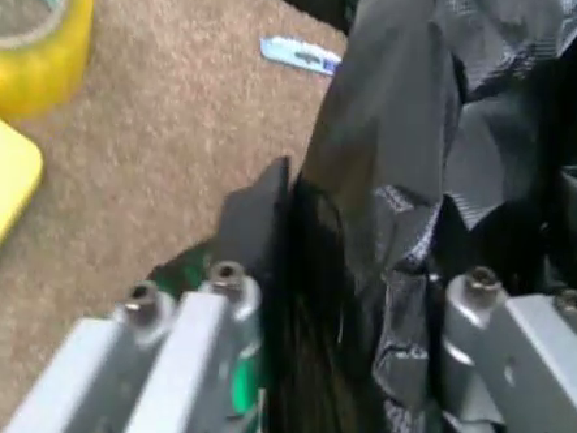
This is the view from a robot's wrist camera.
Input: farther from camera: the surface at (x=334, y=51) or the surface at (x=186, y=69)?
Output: the surface at (x=334, y=51)
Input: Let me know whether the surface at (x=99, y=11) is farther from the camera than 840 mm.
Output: no
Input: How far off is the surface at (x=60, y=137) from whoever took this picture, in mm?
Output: 315 mm
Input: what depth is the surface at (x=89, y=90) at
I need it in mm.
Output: 336 mm
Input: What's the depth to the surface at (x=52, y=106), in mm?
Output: 317 mm
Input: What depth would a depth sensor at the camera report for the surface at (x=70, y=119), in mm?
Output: 323 mm
